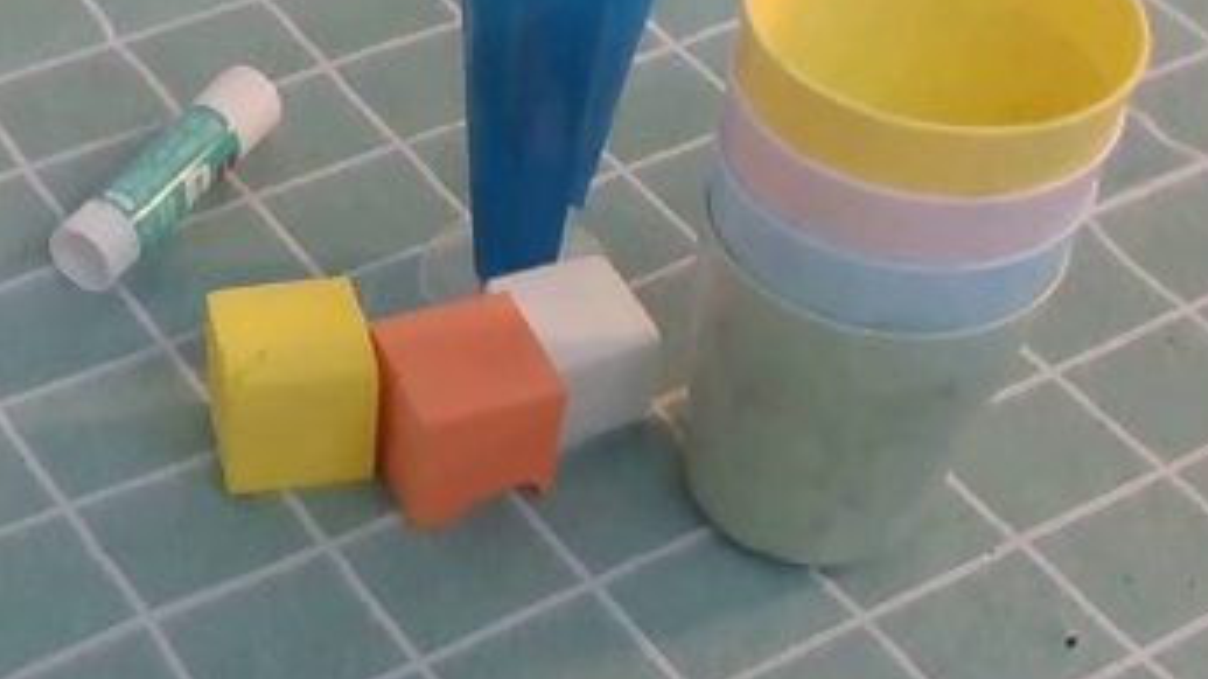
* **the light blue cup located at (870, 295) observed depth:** 16 inches
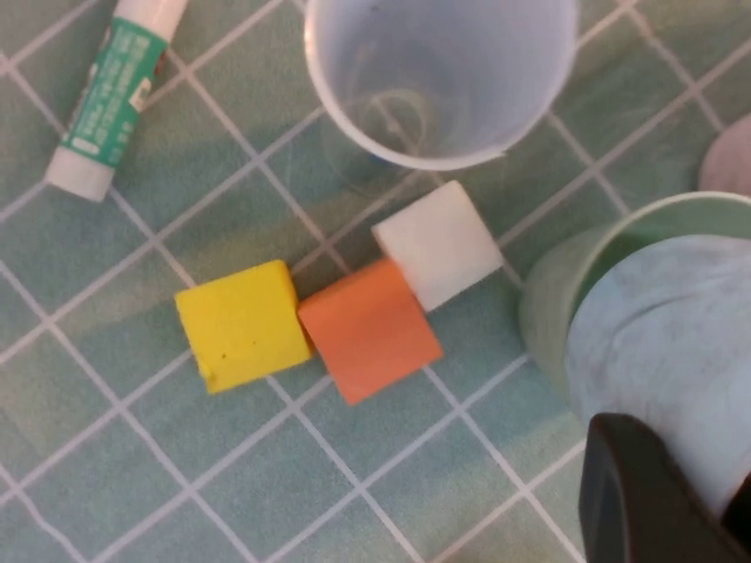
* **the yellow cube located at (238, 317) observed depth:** 9 inches
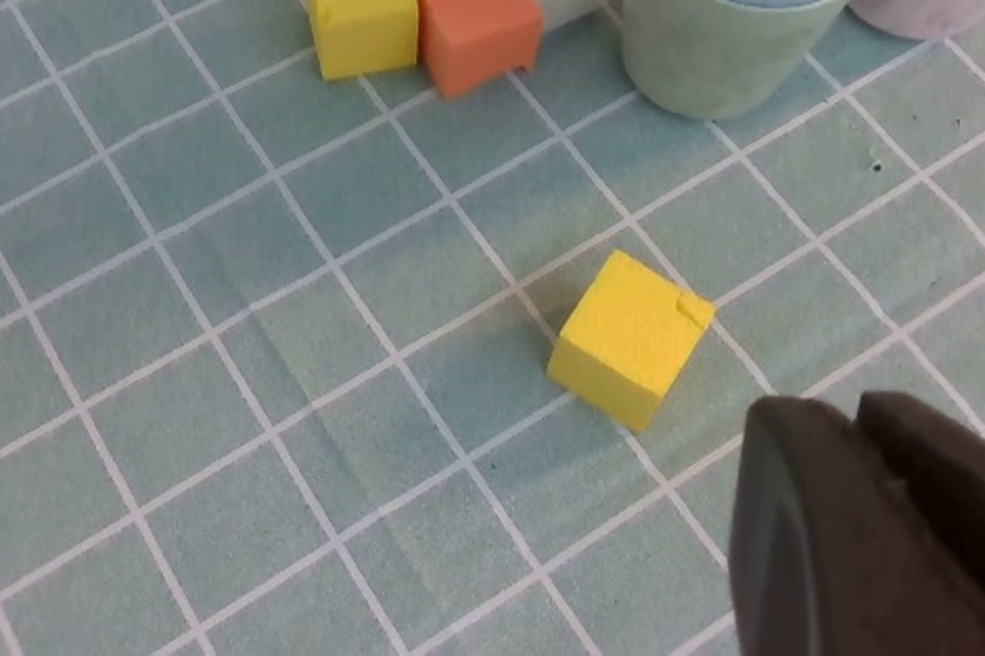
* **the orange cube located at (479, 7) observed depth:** 17 inches
